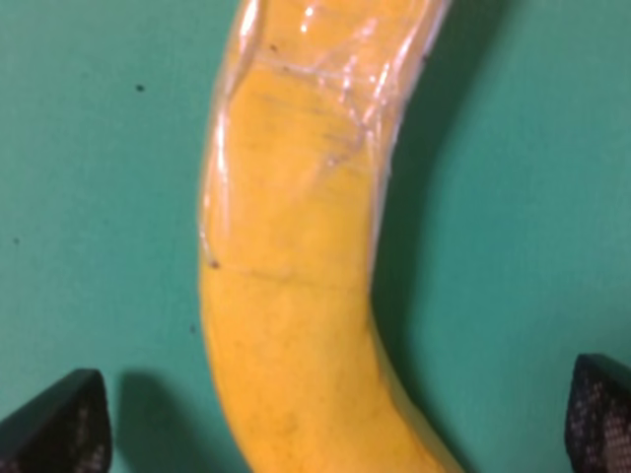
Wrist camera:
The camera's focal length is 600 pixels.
Question: For this photo, is the banana near (297, 276) or pixel (151, 40) closer to the camera?
Answer: The banana near (297, 276), by the look of it.

Question: which is nearer, pixel (323, 82) or pixel (588, 77)
Answer: It's pixel (323, 82).

Question: I want to know how far the banana near (297, 276) is from pixel (151, 40). In centimeters, please.
Answer: approx 6.3 centimeters

Question: Taking depth into account, what's the distance between pixel (323, 82) and pixel (91, 456)? In centimeters, please.
Answer: Estimated: 7.5 centimeters.

Question: Between pixel (350, 176) and pixel (588, 77), how far is it? In centimeters, please.
Answer: 6.7 centimeters or so.

Question: what depth is pixel (91, 456) at
In centimeters, please.
Answer: Estimated at 10.4 centimeters.

